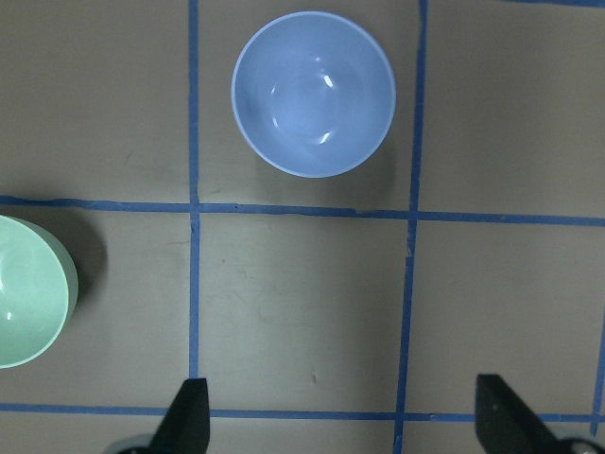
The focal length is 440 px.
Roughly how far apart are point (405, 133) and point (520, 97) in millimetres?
133

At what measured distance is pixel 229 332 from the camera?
500mm

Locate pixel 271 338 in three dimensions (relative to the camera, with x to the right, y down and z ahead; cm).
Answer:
(-3.8, 12.5, 50.3)

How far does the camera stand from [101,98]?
46.2 centimetres

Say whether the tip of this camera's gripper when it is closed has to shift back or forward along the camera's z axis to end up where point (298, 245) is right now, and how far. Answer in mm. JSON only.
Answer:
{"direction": "forward", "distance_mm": 331}

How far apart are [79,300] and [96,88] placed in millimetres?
231

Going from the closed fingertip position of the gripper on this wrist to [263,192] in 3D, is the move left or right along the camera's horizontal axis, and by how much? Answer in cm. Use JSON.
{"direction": "left", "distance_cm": 5.8}

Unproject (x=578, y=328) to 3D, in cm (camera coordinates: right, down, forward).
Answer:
(32.3, 11.8, 51.7)

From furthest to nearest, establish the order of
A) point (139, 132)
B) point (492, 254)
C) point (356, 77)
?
point (492, 254)
point (139, 132)
point (356, 77)

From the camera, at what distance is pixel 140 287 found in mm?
489

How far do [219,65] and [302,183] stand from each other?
0.495 ft

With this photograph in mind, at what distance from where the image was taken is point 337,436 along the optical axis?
0.521 m

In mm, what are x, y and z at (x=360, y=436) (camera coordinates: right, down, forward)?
(66, 248, 523)

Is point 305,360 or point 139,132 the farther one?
point 305,360

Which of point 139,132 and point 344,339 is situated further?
point 344,339

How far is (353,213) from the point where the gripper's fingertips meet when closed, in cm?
34.0

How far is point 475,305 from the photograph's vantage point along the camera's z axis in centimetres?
50.8

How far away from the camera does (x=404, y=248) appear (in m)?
0.496

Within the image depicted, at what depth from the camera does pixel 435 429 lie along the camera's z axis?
52.5 centimetres

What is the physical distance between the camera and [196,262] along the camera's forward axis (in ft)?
1.603

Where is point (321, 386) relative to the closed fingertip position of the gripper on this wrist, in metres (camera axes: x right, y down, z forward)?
(0.007, 0.127, 0.353)

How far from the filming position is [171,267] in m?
0.488

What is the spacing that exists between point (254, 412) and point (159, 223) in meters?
0.245

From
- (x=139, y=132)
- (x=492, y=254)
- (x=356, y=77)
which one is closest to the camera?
(x=356, y=77)

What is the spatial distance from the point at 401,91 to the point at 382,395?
34.9cm

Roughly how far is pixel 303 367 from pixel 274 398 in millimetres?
51
